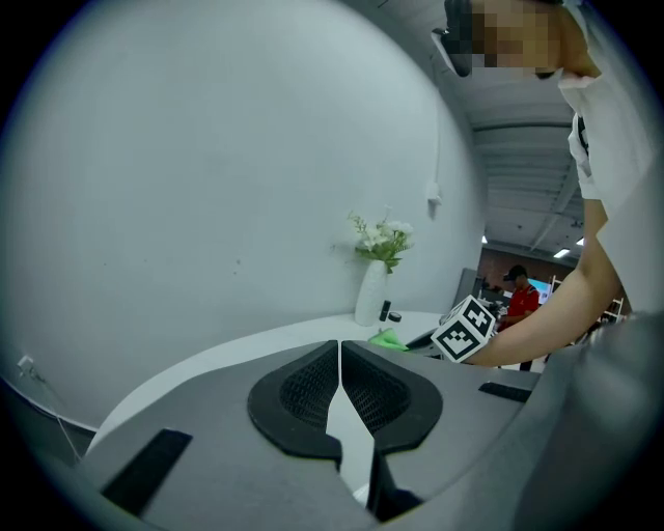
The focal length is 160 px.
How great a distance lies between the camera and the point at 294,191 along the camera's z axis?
1.202 feet

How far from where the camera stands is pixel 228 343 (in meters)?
0.261

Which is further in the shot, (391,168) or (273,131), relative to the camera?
(391,168)

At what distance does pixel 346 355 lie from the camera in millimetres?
95

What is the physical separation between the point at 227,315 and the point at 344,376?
366 mm

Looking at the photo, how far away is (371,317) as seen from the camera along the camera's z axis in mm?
476

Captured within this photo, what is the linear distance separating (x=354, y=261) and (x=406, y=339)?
0.986 feet

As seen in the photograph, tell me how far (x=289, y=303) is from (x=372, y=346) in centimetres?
36.9

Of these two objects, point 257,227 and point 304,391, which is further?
point 257,227

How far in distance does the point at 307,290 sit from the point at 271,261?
0.137 meters

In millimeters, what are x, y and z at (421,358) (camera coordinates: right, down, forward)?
(49, 54, 76)

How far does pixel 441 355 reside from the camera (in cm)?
23.0

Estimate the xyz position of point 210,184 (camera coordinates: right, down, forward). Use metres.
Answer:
(-0.265, -0.170, 0.259)

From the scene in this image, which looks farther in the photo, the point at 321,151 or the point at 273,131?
the point at 321,151

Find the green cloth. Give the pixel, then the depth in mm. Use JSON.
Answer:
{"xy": [388, 339], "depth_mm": 343}

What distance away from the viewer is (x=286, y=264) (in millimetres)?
399

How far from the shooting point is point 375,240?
0.452 meters

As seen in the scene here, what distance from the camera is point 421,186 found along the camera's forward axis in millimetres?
652
